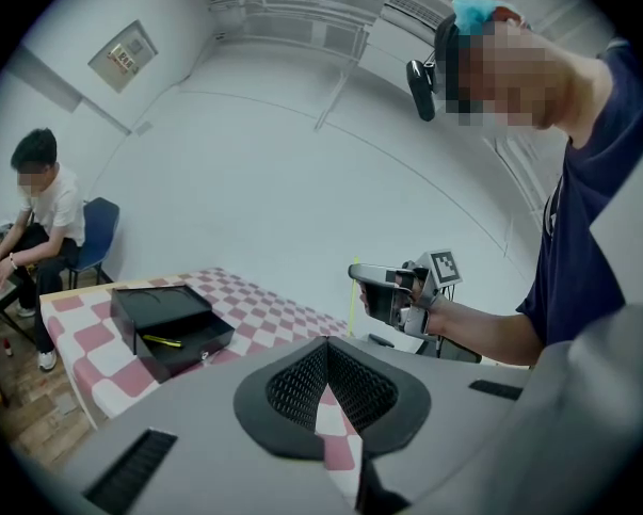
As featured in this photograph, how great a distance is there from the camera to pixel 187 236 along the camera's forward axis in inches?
39.21

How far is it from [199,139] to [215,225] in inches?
31.36

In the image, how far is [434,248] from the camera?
1.20 m

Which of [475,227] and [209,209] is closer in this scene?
[209,209]

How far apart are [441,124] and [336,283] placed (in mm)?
2052

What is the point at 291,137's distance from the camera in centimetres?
105.2

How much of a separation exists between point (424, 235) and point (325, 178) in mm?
917

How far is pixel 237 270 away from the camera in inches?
41.25

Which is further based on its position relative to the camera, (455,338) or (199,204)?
(199,204)

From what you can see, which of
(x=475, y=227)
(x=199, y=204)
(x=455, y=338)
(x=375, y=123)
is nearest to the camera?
(x=455, y=338)

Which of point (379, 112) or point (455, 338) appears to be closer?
point (455, 338)

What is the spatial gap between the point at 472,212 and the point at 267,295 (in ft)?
6.71

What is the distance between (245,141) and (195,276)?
1.04 meters

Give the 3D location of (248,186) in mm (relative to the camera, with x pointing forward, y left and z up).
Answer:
(1034, 516, 506)

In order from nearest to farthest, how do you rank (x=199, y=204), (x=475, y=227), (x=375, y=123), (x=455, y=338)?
(x=455, y=338) → (x=199, y=204) → (x=375, y=123) → (x=475, y=227)

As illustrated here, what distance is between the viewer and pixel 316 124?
3.463 feet

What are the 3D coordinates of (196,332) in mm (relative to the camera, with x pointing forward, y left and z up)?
(373, 358, -214)

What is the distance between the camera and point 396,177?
45.06 inches

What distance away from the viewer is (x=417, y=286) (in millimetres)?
235

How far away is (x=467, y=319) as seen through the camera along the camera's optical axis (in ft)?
0.65

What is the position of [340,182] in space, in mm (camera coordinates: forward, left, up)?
(1099, -137, 544)

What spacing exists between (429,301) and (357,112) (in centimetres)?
161.6

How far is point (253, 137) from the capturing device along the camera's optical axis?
3.348 ft
